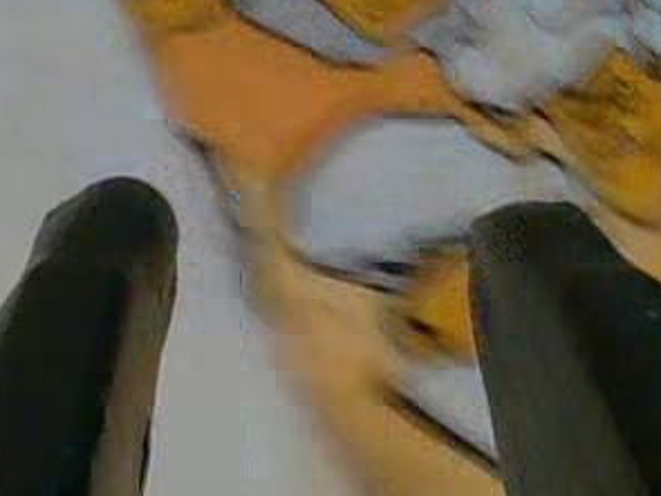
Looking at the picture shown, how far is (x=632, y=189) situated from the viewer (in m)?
0.419

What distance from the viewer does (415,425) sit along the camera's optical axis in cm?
30.0

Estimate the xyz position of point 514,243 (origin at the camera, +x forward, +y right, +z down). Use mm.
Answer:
(93, 18, -1)

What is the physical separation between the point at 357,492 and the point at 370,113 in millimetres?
190

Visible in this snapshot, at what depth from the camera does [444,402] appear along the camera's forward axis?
1.005ft

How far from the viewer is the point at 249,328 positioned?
32.4 centimetres

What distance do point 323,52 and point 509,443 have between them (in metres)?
0.374

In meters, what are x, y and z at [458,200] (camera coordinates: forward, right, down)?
(0.380, 0.051, -0.019)

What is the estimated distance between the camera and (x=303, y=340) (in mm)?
320

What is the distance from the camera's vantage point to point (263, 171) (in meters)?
0.375

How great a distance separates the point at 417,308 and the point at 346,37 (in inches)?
7.60

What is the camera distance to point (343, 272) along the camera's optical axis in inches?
13.12

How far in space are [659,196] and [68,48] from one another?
277 millimetres

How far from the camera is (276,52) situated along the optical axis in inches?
17.47

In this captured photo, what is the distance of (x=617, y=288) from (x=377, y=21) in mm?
425

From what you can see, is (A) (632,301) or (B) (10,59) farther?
(B) (10,59)

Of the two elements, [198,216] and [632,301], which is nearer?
[632,301]

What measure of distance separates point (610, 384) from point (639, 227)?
13.56 inches

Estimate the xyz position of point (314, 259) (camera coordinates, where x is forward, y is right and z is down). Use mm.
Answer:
(338, -6, 4)

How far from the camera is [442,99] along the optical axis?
0.442m
